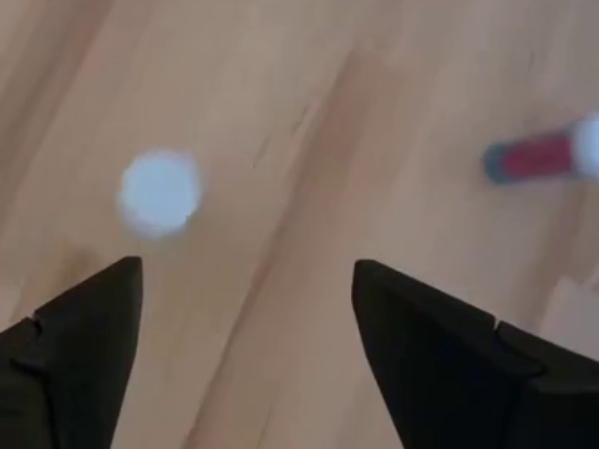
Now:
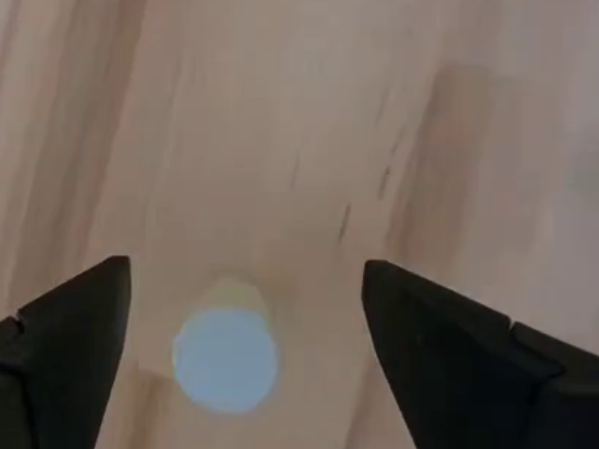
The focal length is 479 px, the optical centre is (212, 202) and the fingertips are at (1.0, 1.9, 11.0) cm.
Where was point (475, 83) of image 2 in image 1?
[373, 69]
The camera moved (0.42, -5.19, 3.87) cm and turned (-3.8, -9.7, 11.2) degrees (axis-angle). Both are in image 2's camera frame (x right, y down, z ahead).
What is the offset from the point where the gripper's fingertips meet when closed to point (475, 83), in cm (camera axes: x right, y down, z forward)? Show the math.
In image 1: (373, 69)
Lens distortion: small
Corrected for the turn = (373, 69) rotated by (3.8, 9.7, -11.2) degrees = (438, -17)
Shift in y = -17 − 83 = -100 px
Pixels from centre = -17 − 202 = -219 px
Depth = (focal length × move down − pixels from centre × move ahead) ÷ shift = (479 × (-5.19) − (-219) × 3.87) ÷ (-100) = (-2486.01 − (-847.53)) ÷ (-100) = -1638.48 ÷ (-100) = 16.4 cm
Right of the camera = (x − centre x) × depth ÷ focal length = (475 − 212) × 16.4 ÷ 479 = 9.0 cm
Down from the camera = (y − centre y) × depth ÷ focal length = (83 − 202) × 16.4 ÷ 479 = -4.1 cm
From the fingertips = (right, down, depth) − fingertips = (9.0, -4.1, 16.4) − (1.0, 1.9, 11.0) = (8.0, -6.0, 5.4) cm
If I closed now, would that point be between the fingertips? no
